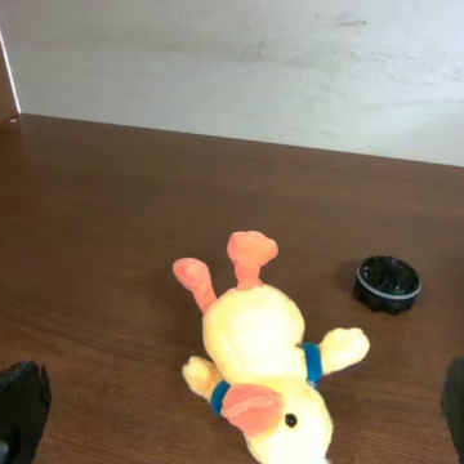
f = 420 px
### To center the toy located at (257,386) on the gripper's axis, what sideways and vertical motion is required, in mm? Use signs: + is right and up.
(5, -104)

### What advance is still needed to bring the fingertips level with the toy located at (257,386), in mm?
98

